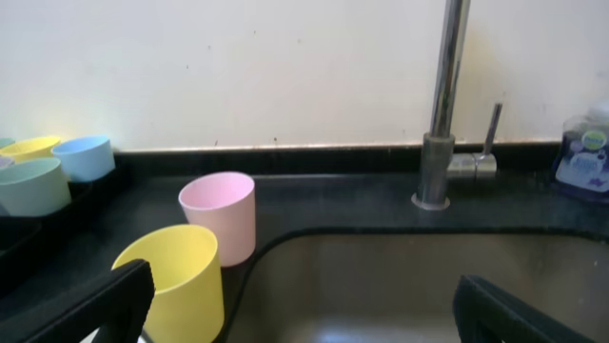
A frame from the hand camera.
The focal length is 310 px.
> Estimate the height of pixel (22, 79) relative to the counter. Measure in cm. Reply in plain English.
It's 18.0cm up.
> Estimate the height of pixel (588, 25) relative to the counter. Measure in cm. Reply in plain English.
It's 20.7cm up.
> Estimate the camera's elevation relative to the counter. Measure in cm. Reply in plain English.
It's 24.3cm up.
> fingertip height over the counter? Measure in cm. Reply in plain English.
I'd estimate 16.8cm.
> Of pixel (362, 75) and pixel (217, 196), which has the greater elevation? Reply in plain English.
Pixel (362, 75) is higher.
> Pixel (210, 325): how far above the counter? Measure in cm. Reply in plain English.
Its height is 3.4cm.
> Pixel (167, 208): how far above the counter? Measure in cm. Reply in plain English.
Its height is 0.0cm.
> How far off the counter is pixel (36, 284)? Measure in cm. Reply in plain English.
Its height is 0.0cm.
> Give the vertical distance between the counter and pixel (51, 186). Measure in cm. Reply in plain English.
It's 6.8cm up.
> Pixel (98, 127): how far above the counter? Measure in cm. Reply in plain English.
It's 9.7cm up.
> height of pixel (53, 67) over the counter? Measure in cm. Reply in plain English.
It's 19.6cm up.
